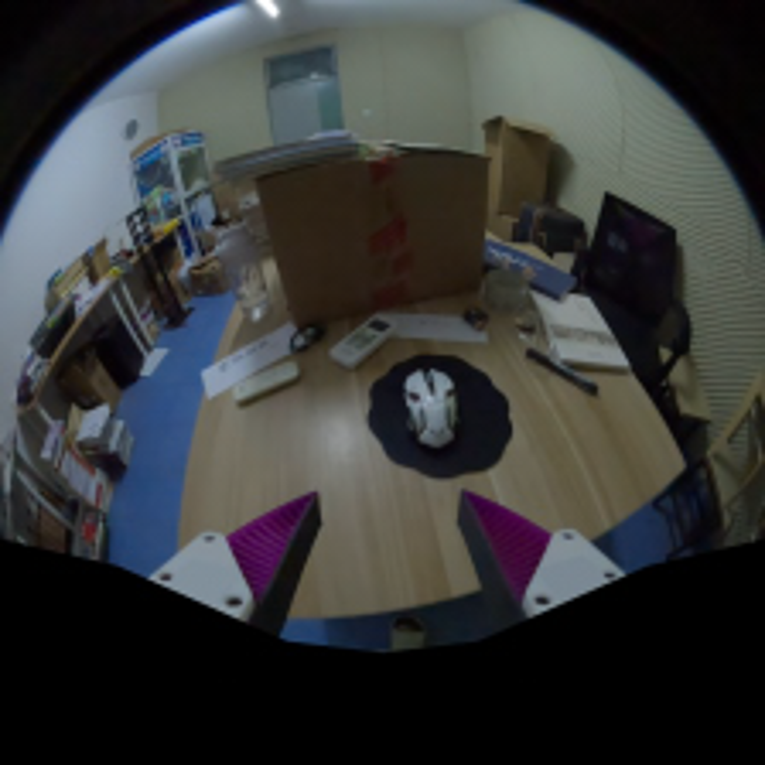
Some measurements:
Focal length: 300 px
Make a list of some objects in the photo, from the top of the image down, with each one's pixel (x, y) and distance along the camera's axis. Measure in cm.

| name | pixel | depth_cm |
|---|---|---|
| large cardboard box | [517, 151] | 150.7 |
| large cardboard box | [346, 237] | 46.4 |
| clear glass jar | [237, 251] | 50.1 |
| clear glass jar | [507, 288] | 55.3 |
| white paper sheet | [408, 326] | 55.8 |
| white remote control | [373, 332] | 52.2 |
| open notebook | [578, 336] | 48.4 |
| white paper sheet | [274, 346] | 55.0 |
| white remote control | [281, 373] | 47.7 |
| white computer mouse | [432, 397] | 38.8 |
| black mouse pad | [486, 428] | 38.9 |

